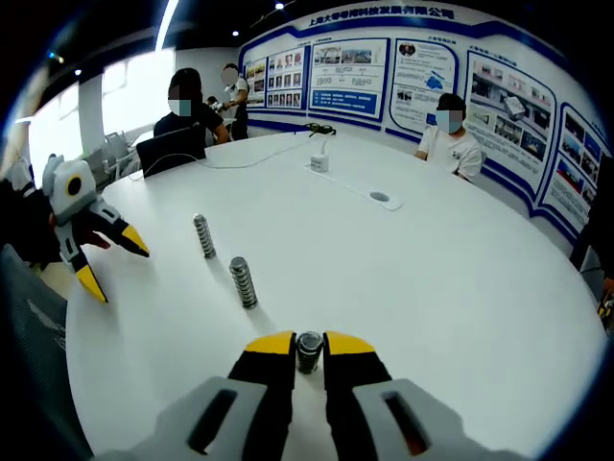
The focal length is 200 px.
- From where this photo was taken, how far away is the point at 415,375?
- 12.8 cm
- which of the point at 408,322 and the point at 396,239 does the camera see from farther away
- the point at 396,239
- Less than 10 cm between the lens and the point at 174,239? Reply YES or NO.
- NO
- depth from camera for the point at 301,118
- 269.9 cm
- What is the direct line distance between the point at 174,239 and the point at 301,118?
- 304.9 cm
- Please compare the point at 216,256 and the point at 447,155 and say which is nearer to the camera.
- the point at 216,256
